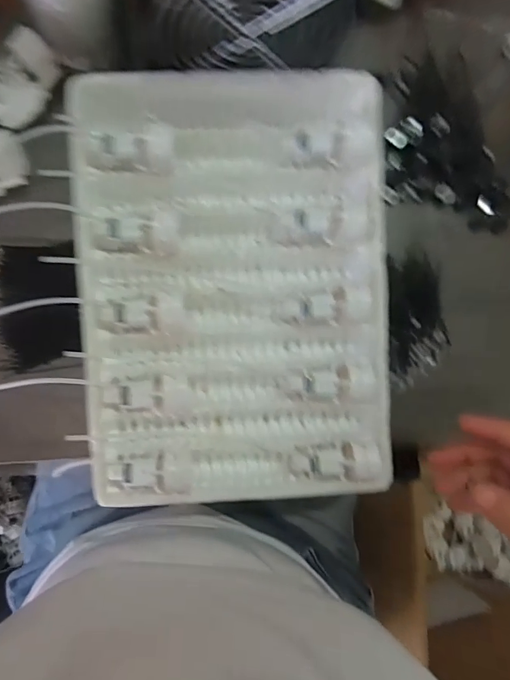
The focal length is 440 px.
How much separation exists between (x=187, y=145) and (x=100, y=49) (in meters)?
0.103

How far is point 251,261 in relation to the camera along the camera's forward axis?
39.9 centimetres

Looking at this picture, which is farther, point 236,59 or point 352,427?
point 352,427

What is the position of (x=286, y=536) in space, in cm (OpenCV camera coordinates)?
(3.1, 20.9, 45.5)

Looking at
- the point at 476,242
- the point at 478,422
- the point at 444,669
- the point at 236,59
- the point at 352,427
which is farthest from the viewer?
the point at 444,669

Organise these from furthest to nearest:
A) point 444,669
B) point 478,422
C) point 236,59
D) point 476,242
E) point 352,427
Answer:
point 444,669
point 476,242
point 352,427
point 236,59
point 478,422

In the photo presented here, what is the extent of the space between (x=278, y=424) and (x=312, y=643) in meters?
0.188

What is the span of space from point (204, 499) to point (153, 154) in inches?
10.95

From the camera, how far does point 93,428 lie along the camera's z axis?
335 mm

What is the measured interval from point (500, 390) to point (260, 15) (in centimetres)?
43.1

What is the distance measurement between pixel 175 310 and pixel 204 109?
17.0 cm

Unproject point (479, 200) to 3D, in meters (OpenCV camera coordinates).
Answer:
(0.204, -0.126, 0.441)

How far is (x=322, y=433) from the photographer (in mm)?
397

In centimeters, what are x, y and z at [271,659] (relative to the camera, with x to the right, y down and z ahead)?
(0.8, 16.5, 21.8)

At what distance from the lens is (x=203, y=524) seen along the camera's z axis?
418 mm

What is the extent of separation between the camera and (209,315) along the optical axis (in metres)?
0.385

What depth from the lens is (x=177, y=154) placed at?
13.89 inches

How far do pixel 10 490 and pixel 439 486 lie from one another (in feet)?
2.319

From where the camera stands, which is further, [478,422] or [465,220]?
[465,220]

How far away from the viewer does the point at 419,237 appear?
430 mm

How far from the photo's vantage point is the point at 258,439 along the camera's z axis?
1.248ft

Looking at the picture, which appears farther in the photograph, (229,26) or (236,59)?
(236,59)

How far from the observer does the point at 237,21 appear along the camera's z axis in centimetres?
31.7
